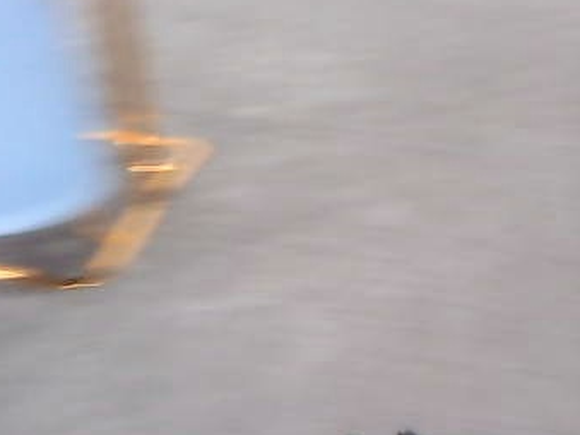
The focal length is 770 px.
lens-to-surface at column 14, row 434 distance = 0.265 metres.
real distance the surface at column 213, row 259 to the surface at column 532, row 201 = 0.156 metres.
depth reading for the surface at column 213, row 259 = 0.342 metres.
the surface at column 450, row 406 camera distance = 0.261 metres.
